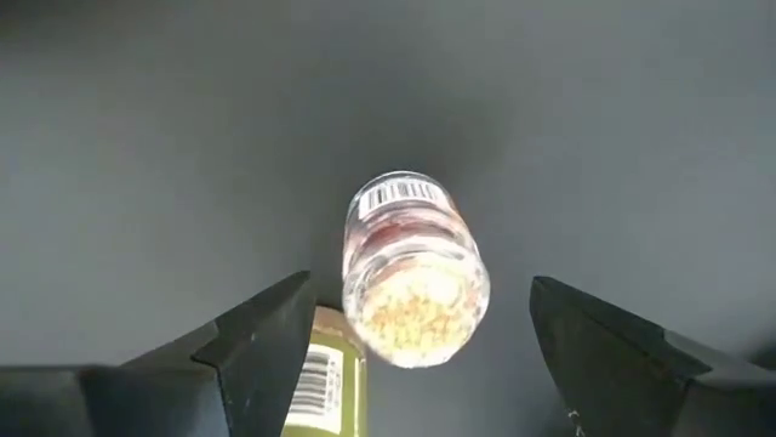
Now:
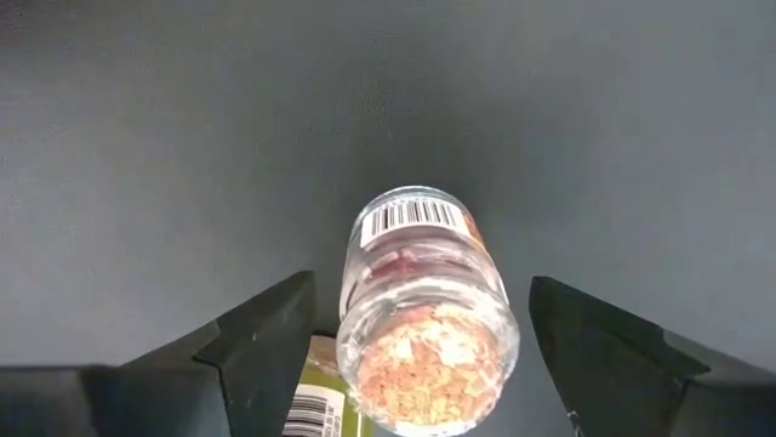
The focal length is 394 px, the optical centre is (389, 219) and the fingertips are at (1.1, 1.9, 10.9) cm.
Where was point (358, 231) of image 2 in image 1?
[355, 208]
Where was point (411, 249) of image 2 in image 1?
[400, 218]
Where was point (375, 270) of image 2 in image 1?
[371, 235]
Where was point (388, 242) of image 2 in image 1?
[382, 213]
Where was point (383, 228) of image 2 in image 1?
[378, 203]
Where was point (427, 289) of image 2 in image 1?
[414, 246]
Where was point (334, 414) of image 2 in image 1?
[335, 367]
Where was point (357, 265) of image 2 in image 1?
[355, 234]
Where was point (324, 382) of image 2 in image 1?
[326, 343]
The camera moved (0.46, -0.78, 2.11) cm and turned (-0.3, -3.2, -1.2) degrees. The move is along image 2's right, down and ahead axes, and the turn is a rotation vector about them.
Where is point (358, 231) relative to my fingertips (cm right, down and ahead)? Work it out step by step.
Same point in image 1: (355, 208)
Lens distortion: small
With the camera's turn undone = (355, 208) rotated by (0.3, 3.2, 1.2) degrees = (377, 205)
Parallax in y = 205 - 231 = -26 px
Pixels from centre = 205 - 219 = -14 px
Depth = (focal length × move down - pixels from centre × move ahead) / parallax = (394 × (-0.78) - (-14) × 2.11) / (-26) = (-307.32 - (-29.54)) / (-26) = -277.78 / (-26) = 10.7 cm
Right of the camera = (x - centre x) × depth / focal length = (358 - 389) × 10.7 / 394 = -0.8 cm
Down from the camera = (y - centre y) × depth / focal length = (231 - 219) × 10.7 / 394 = 0.3 cm
From the fingertips = (right, down, depth) - fingertips = (-0.8, 0.3, 10.7) - (1.1, 1.9, 10.9) = (-1.9, -1.6, -0.2) cm
Would the fingertips close on that exact spot? maybe
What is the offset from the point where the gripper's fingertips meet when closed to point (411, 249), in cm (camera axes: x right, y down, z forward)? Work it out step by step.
Same point in image 1: (400, 218)
Lens distortion: small
With the camera's turn undone = (400, 218) rotated by (0.3, 3.2, 1.2) degrees = (422, 216)
Parallax in y = 216 - 249 = -33 px
Pixels from centre = 216 - 219 = -3 px
Depth = (focal length × move down - pixels from centre × move ahead) / parallax = (394 × (-0.78) - (-3) × 2.11) / (-33) = (-307.32 - (-6.33)) / (-33) = -300.99 / (-33) = 9.1 cm
Right of the camera = (x - centre x) × depth / focal length = (411 - 389) × 9.1 / 394 = 0.5 cm
Down from the camera = (y - centre y) × depth / focal length = (249 - 219) × 9.1 / 394 = 0.7 cm
From the fingertips = (right, down, depth) - fingertips = (0.5, 0.7, 9.1) - (1.1, 1.9, 10.9) = (-0.6, -1.2, -1.8) cm
Would the fingertips close on that exact spot? maybe
